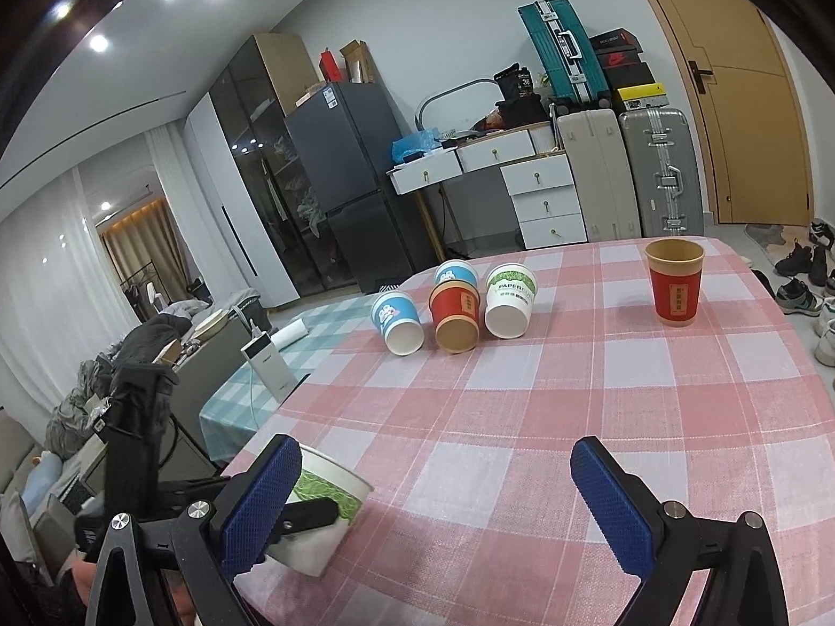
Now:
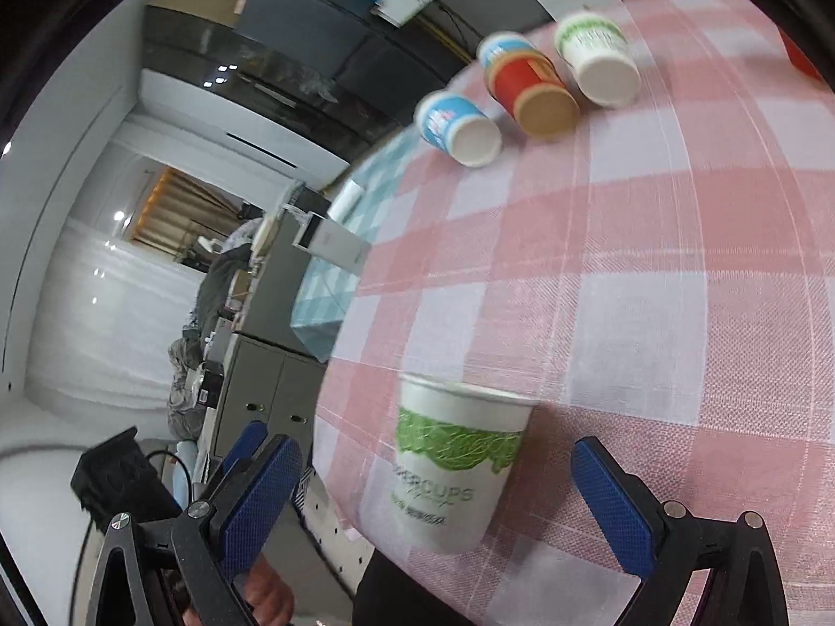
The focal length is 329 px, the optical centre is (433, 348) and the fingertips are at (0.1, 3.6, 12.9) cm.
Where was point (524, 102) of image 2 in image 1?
[445, 323]
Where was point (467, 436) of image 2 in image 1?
[331, 489]
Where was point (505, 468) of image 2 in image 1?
[346, 523]
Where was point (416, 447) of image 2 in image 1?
[301, 488]
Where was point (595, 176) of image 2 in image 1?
[469, 385]
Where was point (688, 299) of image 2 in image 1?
[497, 462]
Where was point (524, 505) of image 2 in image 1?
[351, 557]
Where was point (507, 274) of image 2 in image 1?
[392, 432]
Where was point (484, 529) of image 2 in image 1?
[322, 567]
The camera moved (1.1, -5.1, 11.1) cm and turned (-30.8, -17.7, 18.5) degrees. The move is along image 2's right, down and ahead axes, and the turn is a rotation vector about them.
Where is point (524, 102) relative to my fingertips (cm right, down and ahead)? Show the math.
In image 1: (445, 323)
Lens distortion: too large to triangulate
Estimated depth ≈ 20.0 cm
Right of the camera ≈ 7.2 cm
Down from the camera ≈ -19.7 cm
From the fingertips = (right, down, depth) - fingertips = (7.2, -19.7, 20.0) - (0.1, 3.6, 12.9) = (7.1, -23.3, 7.1) cm
If I closed now, would that point be between the fingertips? no
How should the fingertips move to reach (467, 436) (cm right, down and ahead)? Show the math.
In image 1: (331, 489)
Lens distortion: too large to triangulate
Estimated depth ≈ 13.8 cm
Right of the camera = (x - centre x) × depth / focal length = (467 - 433) × 13.8 / 329 = 1.4 cm
Down from the camera = (y - centre y) × depth / focal length = (436 - 348) × 13.8 / 329 = 3.7 cm
From the fingertips = (right, down, depth) - fingertips = (1.4, 3.7, 13.8) - (0.1, 3.6, 12.9) = (1.3, 0.1, 0.9) cm
If I closed now, would that point be between the fingertips? maybe
